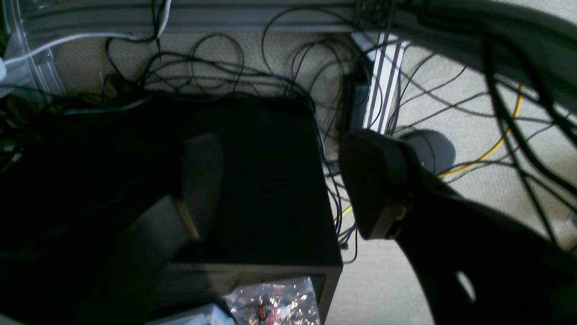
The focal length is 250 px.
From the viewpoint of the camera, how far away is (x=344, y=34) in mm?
558

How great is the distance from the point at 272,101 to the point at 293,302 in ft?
1.50

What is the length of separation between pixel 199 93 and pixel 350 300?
1.12 metres

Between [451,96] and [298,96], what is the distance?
427 millimetres

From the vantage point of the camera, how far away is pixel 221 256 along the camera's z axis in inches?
9.56

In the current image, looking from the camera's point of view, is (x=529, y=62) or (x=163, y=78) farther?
(x=163, y=78)

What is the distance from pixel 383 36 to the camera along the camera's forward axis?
0.53 m

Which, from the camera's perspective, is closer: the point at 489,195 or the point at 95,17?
the point at 95,17

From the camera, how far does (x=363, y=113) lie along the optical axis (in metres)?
0.62

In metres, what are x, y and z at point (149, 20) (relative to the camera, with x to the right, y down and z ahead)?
(-0.296, -0.295, 0.498)

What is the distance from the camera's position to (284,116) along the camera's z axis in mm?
530

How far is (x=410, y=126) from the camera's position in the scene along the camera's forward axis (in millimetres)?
721

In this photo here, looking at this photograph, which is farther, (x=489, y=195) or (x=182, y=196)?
(x=489, y=195)

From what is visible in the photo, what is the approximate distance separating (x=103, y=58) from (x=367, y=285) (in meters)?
1.25

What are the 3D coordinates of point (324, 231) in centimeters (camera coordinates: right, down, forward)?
(3.4, 7.4, 27.2)

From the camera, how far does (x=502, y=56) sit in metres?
0.22

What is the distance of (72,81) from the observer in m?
0.60
